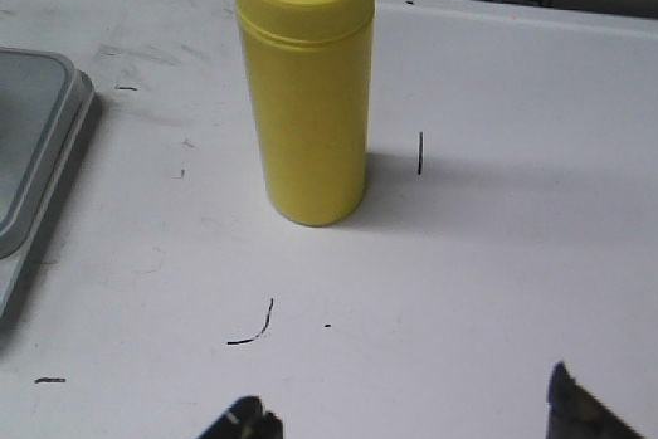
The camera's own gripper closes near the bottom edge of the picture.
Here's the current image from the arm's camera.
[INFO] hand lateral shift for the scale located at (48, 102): left 21.6 centimeters
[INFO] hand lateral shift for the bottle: left 4.3 centimeters
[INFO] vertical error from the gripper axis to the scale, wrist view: up 3.2 centimeters
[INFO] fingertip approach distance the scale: 28.8 centimeters
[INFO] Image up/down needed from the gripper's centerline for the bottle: up
